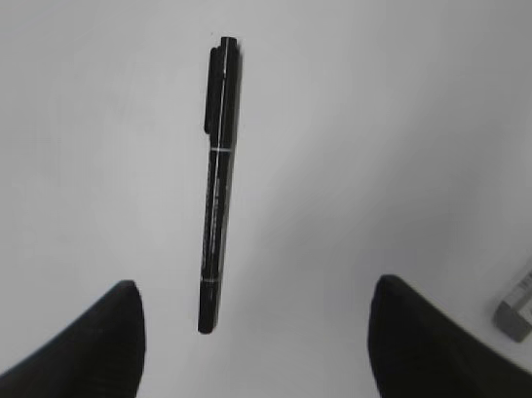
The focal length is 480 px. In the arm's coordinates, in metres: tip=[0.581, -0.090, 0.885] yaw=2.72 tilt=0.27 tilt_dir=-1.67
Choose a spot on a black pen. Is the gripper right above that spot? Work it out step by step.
Black pen: at (225, 55)
Spot straight below the gripper: (273, 229)
Error right in the picture ≈ -0.020 m
Error up in the picture ≈ 0.077 m
Picture right, in the arm's axes = (cos(yaw), sin(yaw)) = (cos(2.72), sin(2.72)) = (-0.912, 0.409)
Picture up, in the arm's axes = (-sin(yaw), cos(yaw)) = (-0.409, -0.912)
Move = error right × picture right + error up × picture up = -0.020 × (-0.912, 0.409) + 0.077 × (-0.409, -0.912) = (-0.013, -0.078) m
New position = tip + move = (0.581, -0.090) + (-0.013, -0.078) = (0.568, -0.168) m
Distance to move = √((-0.013)² + (-0.078)²) = 0.079 m
Lined up (within 0.02 m)? 0.079 ≥ 0.02, so no
